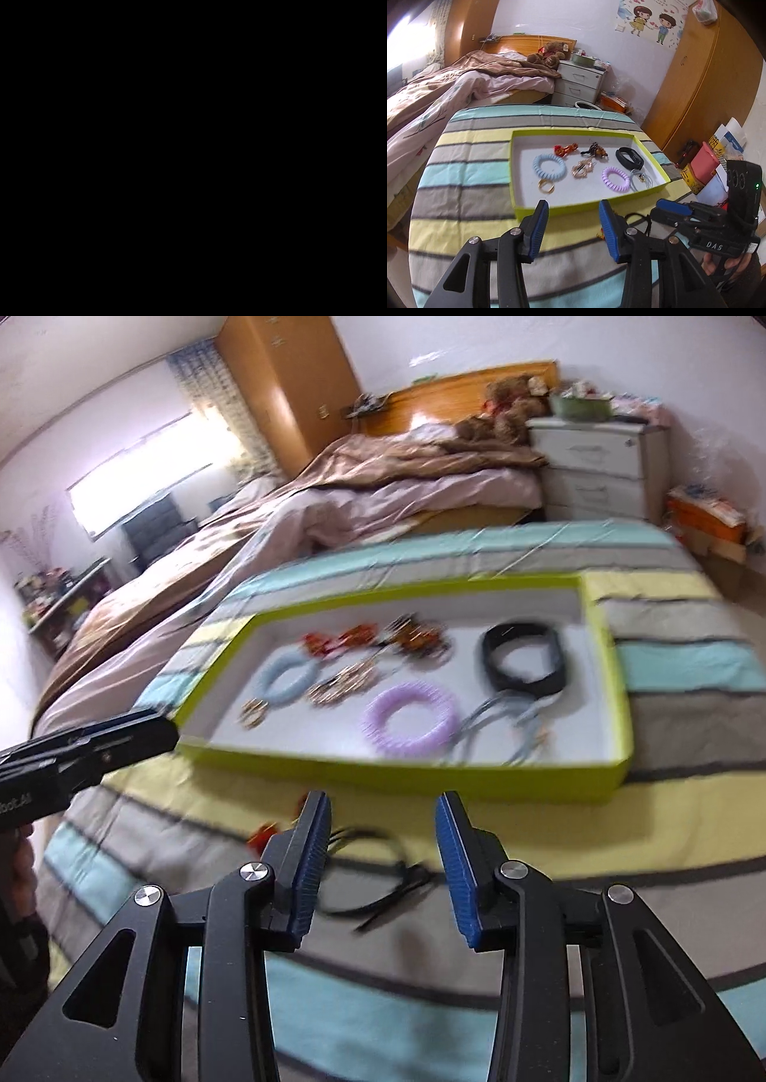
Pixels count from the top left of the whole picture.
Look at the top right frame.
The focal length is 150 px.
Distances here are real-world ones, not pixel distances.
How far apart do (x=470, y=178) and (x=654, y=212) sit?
0.26m

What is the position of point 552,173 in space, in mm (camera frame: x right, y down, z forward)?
(-35, 11, 228)

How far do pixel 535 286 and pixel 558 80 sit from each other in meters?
1.35

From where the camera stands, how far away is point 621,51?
3.805ft

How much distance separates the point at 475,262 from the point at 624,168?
0.930 feet

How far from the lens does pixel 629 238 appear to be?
0.07 m

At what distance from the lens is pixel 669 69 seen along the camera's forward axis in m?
1.06

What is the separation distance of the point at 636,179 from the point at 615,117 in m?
0.28

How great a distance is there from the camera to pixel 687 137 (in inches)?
30.83

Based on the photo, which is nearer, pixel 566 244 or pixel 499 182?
pixel 566 244

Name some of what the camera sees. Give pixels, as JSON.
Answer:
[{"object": "green-rimmed tray", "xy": [534, 210]}]

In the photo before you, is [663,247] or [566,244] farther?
[566,244]

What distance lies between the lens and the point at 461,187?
6.29 inches

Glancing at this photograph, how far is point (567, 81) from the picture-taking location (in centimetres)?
111.5

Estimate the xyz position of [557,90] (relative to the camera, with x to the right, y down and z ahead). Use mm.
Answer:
(-162, -681, 1193)

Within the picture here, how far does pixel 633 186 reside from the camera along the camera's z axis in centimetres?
25.3

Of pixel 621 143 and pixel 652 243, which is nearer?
pixel 652 243

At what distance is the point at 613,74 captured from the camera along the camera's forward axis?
132.6cm
